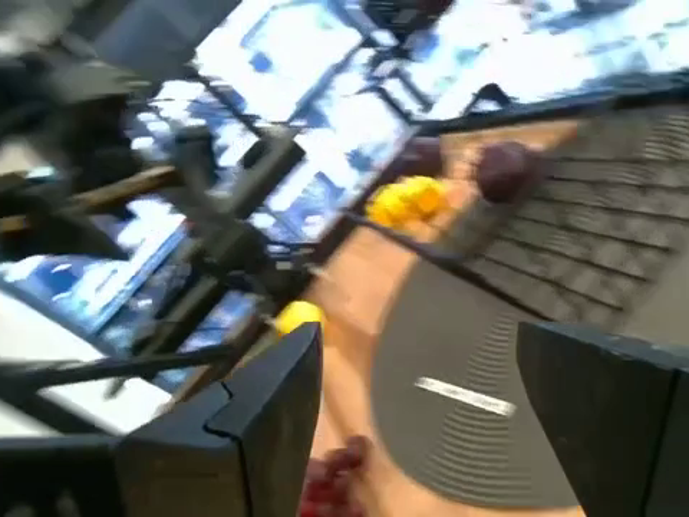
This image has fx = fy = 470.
1. Find the depth of the point at (296, 56).
135.0 inches
2. Is the point at (586, 349) less than 2 inches out from the lens?
no
3. What is the distance between the camera and the point at (543, 223)?
16.1 inches
4. What distance separates the point at (139, 118) from the camera?
15.5 inches
5. Work out how far the point at (241, 33) is from the camera's viewpoint.
132.0 inches
